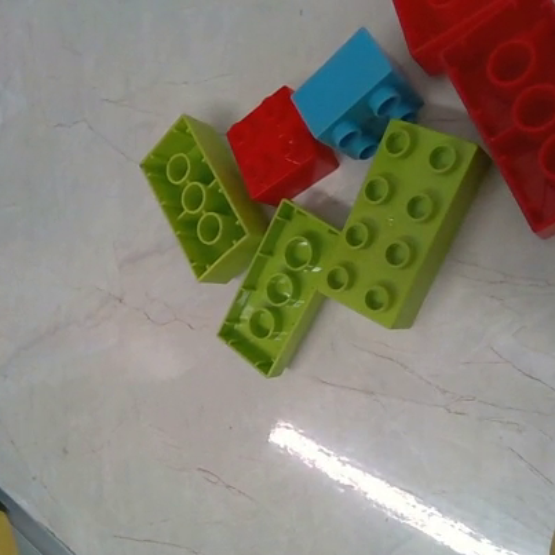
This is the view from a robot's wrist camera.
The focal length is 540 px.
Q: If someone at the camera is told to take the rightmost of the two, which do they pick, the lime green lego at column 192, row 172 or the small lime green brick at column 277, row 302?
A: the small lime green brick
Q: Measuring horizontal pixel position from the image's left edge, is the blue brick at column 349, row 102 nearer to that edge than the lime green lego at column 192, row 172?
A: no
